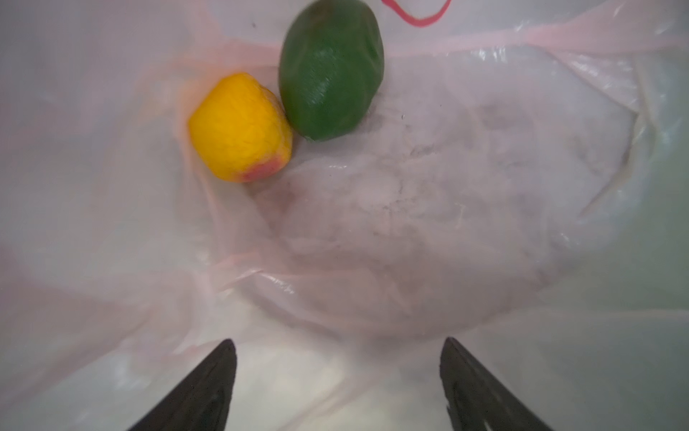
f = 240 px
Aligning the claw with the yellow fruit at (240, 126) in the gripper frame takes 5.5 cm left and 6.6 cm up.
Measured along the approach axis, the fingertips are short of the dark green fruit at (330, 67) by 9.8 cm.
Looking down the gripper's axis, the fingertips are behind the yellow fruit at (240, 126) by 8.4 cm.
